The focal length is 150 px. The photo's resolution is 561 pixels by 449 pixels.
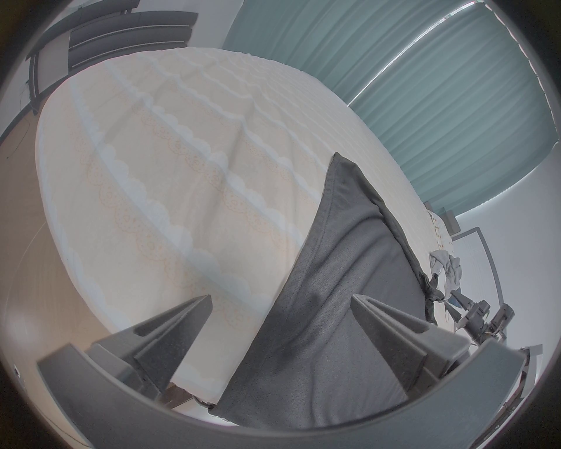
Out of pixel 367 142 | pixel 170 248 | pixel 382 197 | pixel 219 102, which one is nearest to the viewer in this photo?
pixel 170 248

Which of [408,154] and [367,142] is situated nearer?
[367,142]

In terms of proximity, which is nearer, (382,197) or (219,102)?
(219,102)

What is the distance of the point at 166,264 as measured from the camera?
3.51 inches

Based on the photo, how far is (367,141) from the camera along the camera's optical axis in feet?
1.951

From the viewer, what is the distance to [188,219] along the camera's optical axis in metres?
0.107

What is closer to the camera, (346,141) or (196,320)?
(196,320)

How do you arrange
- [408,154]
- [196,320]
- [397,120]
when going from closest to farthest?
[196,320]
[397,120]
[408,154]

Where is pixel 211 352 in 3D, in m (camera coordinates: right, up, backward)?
(-0.048, -0.090, -0.083)

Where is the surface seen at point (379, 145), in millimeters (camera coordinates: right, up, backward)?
(649, 518, -809)

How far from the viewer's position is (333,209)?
7.97 inches

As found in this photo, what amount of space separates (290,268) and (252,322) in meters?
0.059

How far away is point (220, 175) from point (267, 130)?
0.123 m

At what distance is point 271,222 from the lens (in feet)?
0.488

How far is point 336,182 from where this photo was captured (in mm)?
237

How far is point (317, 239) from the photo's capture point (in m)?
0.166

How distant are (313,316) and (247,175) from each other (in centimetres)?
15.3

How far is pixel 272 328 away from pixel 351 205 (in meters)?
0.207

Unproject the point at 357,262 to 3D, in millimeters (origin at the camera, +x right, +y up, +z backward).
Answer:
(104, -50, -186)

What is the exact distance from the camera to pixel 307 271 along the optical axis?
14.2 centimetres

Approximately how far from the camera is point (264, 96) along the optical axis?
0.844 feet

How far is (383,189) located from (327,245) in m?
0.368

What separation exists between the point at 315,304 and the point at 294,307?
0.072 ft
